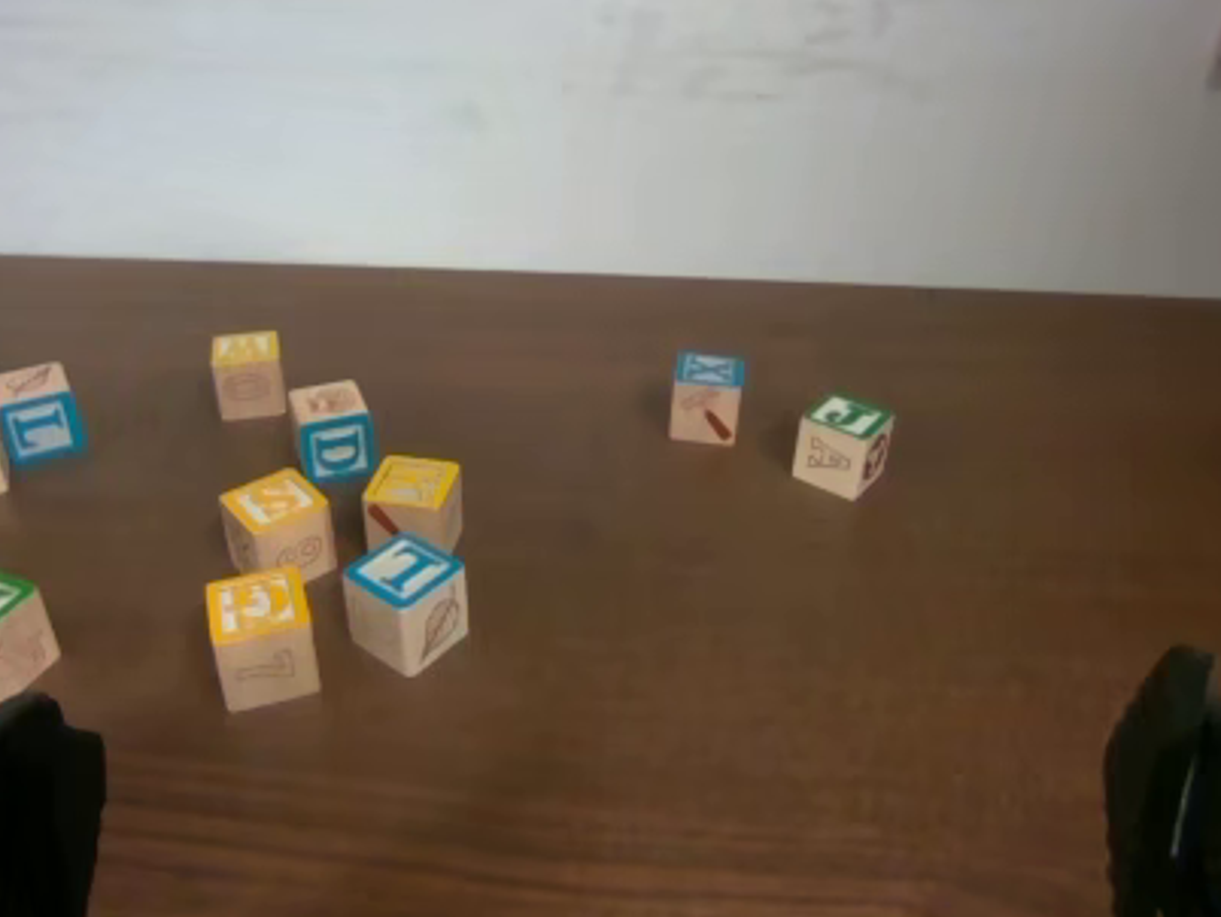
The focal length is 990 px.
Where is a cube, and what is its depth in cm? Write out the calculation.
Location: (253, 605)
Endpoints: (249, 576), (274, 701)
Size in pixels = √((274 - 249)² + (701 - 576)²) = 127 px
Actual size ≈ 4.1 cm
Distance from the camera = focal length · actual size / size in pixels = 990 · 4.1 / 127 = 32.0 cm
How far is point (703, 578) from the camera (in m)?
0.38
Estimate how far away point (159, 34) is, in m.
0.57
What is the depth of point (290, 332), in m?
0.55
